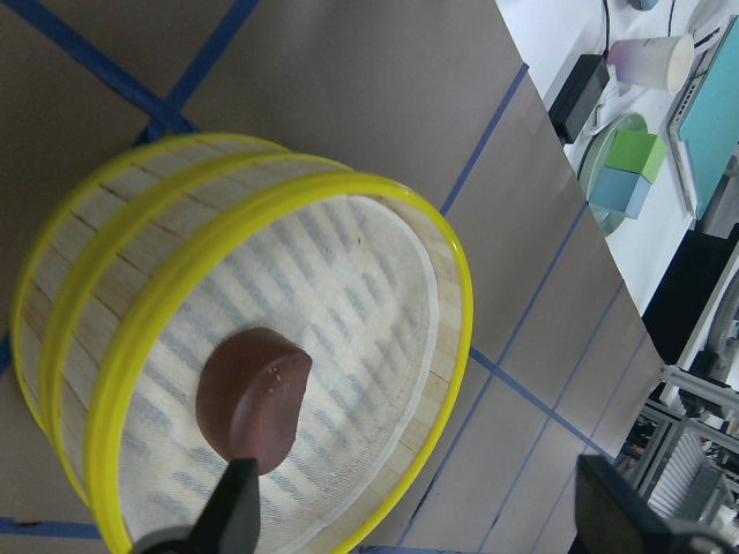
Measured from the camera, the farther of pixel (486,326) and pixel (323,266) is pixel (486,326).
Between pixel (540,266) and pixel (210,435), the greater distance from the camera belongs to pixel (540,266).
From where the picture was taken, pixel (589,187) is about 31 in away.
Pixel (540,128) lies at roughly 21 in from the camera.
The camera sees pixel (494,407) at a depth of 26 in.
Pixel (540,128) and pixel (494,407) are 13 in apart.
